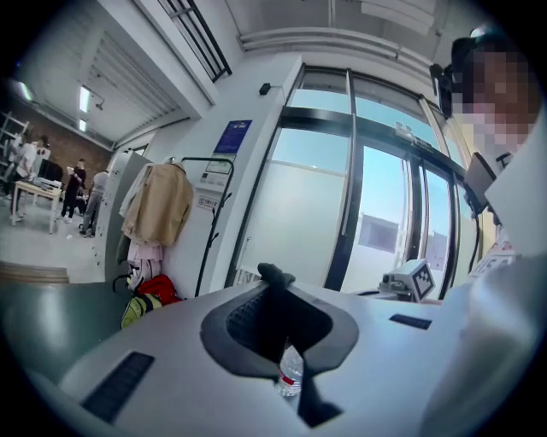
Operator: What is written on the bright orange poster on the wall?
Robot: The poster is purple-blue, not orange.
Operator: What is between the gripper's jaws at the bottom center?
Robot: It is a clear plastic bottle.
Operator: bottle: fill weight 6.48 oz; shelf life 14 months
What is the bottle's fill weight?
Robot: 6.48 oz
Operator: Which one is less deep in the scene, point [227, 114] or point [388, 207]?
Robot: point [388, 207]
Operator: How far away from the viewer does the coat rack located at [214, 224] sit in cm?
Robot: roughly 82.6 centimetres
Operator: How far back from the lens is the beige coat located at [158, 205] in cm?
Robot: roughly 87.6 centimetres
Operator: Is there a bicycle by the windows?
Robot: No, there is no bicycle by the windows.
